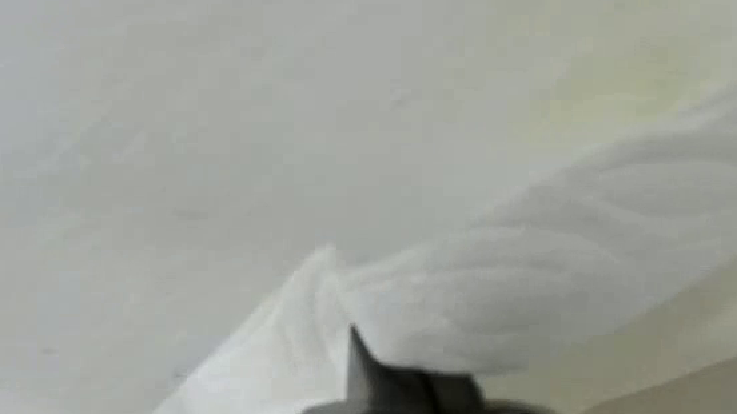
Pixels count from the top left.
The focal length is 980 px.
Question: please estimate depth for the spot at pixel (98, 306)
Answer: roughly 7.2 inches

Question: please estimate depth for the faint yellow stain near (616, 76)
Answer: roughly 7.0 inches

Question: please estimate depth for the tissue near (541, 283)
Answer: roughly 6.4 inches

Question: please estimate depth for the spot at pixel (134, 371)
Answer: roughly 7.4 inches

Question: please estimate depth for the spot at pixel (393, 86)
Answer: roughly 6.8 inches

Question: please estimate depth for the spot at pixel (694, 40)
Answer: roughly 7.0 inches

